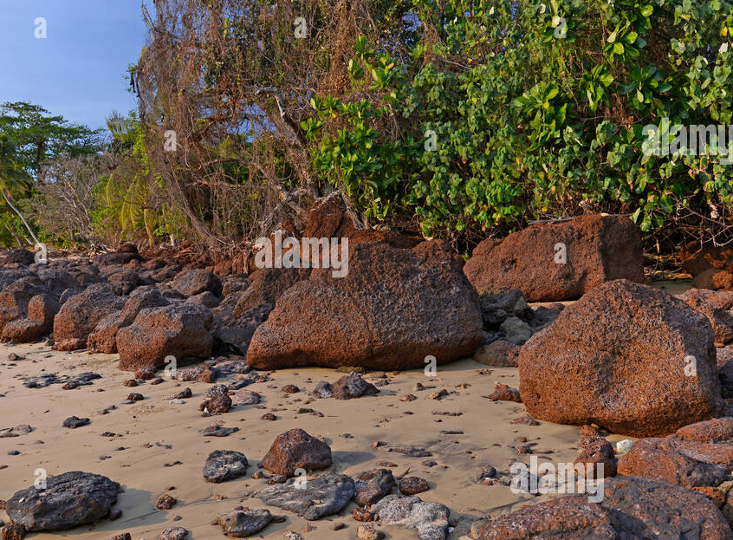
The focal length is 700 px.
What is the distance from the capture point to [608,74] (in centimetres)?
798

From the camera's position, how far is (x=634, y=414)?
4165 millimetres

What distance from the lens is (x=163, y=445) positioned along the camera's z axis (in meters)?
4.27

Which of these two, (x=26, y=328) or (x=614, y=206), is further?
(x=614, y=206)

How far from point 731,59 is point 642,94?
843mm

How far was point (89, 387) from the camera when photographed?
5.78m

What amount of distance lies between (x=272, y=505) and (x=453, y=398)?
82.2 inches

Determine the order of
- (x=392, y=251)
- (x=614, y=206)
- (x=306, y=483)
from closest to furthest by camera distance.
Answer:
(x=306, y=483)
(x=392, y=251)
(x=614, y=206)

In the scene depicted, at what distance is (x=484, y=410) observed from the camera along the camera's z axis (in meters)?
4.83

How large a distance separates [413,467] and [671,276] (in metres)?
6.90

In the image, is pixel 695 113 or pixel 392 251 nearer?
pixel 392 251

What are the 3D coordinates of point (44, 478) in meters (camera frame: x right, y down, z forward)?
(-1.76, 1.14, 3.68)

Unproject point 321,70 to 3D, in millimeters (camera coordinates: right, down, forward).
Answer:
(-765, -3337, 11900)

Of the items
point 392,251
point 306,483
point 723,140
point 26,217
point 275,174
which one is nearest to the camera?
point 306,483

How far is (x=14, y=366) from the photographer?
22.4ft

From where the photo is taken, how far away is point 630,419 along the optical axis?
4.18 metres

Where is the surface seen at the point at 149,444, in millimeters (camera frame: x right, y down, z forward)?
(-1367, 1097, 4293)

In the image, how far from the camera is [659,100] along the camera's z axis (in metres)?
8.10

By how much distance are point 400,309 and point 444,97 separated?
4.92m

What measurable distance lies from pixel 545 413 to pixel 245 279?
22.5ft

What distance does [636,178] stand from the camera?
27.6 ft

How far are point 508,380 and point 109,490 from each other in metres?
3.21

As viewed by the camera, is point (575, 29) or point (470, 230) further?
point (470, 230)
